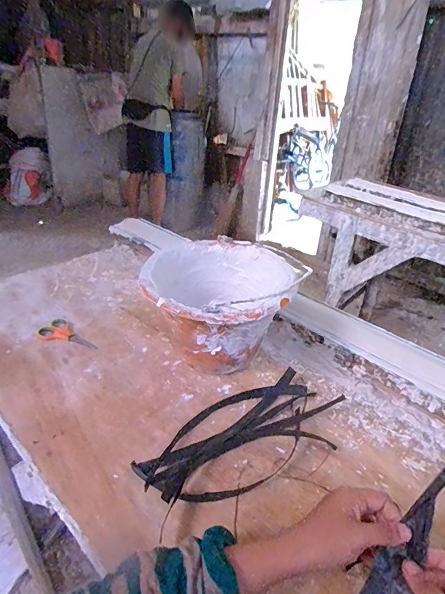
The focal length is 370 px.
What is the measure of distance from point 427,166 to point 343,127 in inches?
21.86

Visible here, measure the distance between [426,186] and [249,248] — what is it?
1.950m

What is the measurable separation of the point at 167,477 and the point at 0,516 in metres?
1.070

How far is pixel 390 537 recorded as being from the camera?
13.87 inches

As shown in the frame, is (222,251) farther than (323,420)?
Yes

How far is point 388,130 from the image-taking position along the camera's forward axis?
1955 mm

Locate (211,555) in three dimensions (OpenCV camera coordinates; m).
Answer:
(-0.010, 0.243, 0.352)

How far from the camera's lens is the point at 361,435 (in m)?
0.565

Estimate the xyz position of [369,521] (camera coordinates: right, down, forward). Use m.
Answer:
(0.142, 0.216, 0.360)

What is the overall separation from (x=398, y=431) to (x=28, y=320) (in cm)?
69.6

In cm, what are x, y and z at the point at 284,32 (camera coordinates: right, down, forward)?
(39.6, -169.6, 240.1)

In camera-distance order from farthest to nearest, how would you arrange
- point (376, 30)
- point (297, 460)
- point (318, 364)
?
point (376, 30), point (318, 364), point (297, 460)

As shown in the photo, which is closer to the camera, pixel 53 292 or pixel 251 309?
pixel 251 309

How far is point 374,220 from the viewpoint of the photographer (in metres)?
1.437

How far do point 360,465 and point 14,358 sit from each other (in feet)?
1.918

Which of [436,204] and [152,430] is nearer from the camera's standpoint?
[152,430]

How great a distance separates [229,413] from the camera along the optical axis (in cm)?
58.0

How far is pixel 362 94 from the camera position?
2134 mm

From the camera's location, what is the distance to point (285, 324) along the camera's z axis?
0.741 metres

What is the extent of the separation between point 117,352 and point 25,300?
0.272 metres

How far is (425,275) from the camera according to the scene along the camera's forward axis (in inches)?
91.50

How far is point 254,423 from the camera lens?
1.862 ft

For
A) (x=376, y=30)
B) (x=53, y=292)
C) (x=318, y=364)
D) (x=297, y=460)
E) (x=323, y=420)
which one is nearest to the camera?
(x=297, y=460)
